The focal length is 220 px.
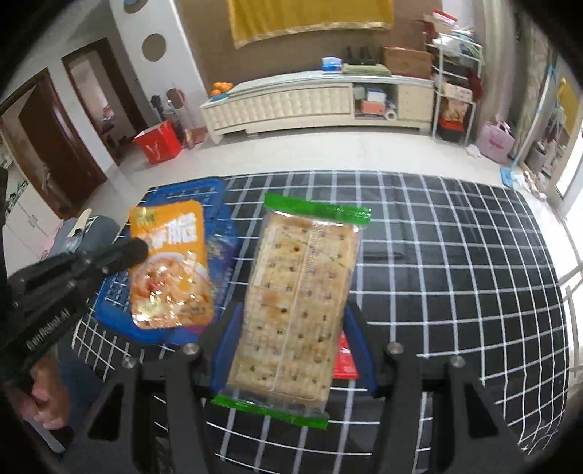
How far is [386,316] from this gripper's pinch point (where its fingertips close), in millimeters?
210

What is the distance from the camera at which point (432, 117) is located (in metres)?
1.17

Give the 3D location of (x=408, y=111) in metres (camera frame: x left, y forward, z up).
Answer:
(-0.811, 1.190, 0.953)

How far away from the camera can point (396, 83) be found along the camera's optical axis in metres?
1.04

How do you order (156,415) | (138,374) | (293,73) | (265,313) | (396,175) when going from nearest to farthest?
1. (138,374)
2. (265,313)
3. (156,415)
4. (396,175)
5. (293,73)

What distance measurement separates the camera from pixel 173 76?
1.36 m

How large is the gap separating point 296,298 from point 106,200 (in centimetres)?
258.5

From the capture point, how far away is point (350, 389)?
23.7 cm

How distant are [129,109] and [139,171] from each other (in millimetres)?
1745

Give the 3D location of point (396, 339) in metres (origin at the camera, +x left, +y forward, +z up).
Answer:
(-0.142, 0.261, -0.124)

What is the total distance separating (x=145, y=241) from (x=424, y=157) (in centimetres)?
146.8

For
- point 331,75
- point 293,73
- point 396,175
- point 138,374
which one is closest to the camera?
point 138,374

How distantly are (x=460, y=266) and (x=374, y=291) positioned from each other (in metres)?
0.16

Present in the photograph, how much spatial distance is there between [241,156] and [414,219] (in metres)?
1.37

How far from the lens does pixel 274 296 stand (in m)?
0.11

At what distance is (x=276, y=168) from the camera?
50.33 inches

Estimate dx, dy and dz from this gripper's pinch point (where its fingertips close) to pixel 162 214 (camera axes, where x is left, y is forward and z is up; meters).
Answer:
(0.095, 0.012, 0.060)

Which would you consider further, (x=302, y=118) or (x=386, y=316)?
(x=302, y=118)

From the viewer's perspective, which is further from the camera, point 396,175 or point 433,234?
point 396,175

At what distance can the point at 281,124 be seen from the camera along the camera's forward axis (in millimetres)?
1467

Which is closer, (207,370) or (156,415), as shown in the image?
(207,370)

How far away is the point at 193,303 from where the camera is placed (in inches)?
5.25

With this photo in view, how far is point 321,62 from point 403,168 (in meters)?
1.07

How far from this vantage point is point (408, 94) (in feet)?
3.55

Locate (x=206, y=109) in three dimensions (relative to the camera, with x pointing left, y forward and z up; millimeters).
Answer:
(667, 1392, 1069)

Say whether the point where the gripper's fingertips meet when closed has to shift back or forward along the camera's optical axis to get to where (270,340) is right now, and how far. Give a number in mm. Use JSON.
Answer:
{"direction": "back", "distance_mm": 23}

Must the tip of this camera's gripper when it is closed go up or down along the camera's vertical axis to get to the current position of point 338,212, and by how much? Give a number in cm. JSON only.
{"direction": "up", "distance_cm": 5.8}
